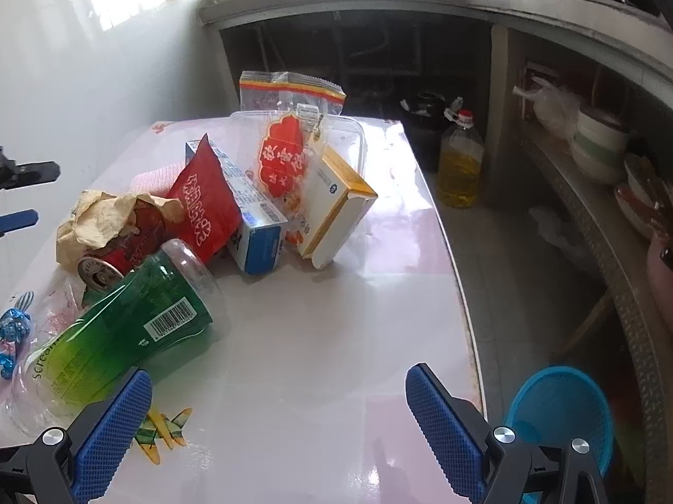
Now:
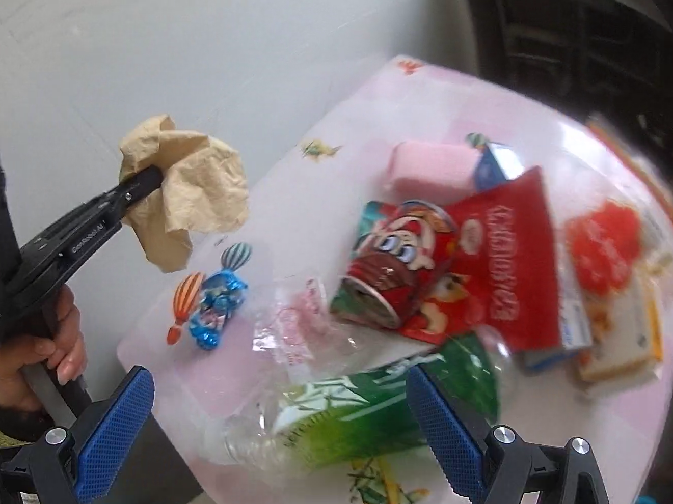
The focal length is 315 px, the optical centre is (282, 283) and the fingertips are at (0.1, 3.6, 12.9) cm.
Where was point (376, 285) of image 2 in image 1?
[97, 255]
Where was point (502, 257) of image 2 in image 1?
[194, 204]
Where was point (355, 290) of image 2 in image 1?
[91, 277]
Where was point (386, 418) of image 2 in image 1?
[105, 323]
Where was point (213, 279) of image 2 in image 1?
[3, 315]
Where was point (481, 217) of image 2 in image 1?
[181, 191]
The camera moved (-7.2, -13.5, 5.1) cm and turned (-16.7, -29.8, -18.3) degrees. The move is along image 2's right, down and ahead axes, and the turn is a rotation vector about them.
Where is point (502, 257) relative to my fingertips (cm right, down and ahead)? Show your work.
In image 1: (194, 204)
Lens distortion: significant, but it mostly cancels in the depth
Without the rotation = (194, 204) rotated by (16.7, 29.8, 18.3) degrees = (411, 93)
Shift in y = 93 - 257 = -164 px
Pixels from centre = 93 - 283 = -190 px
Depth = (focal length * move down - pixels from centre * move ahead) / shift = (315 * (-13.5) - (-190) * 5.1) / (-164) = (-4252.5 - (-969)) / (-164) = -3283.5 / (-164) = 20.0 cm
Right of the camera ~ 17.1 cm
Down from the camera ~ -2.0 cm
Offset = (right, down, depth) - fingertips = (17.1, -2.0, 20.0) - (0.1, 3.6, 12.9) = (17.0, -5.6, 7.1) cm
Between the fingers? no
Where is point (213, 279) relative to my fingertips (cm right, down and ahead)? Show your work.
In image 1: (3, 315)
Lens distortion: too large to triangulate
Depth by eye ~ 32.9 cm
Right of the camera = (x - centre x) * depth / focal length = (213 - 282) * 32.9 / 315 = -7.2 cm
Down from the camera = (y - centre y) * depth / focal length = (279 - 283) * 32.9 / 315 = -0.4 cm
Offset = (right, down, depth) - fingertips = (-7.2, -0.4, 32.9) - (0.1, 3.6, 12.9) = (-7.3, -4.0, 20.0) cm
Between the fingers? no
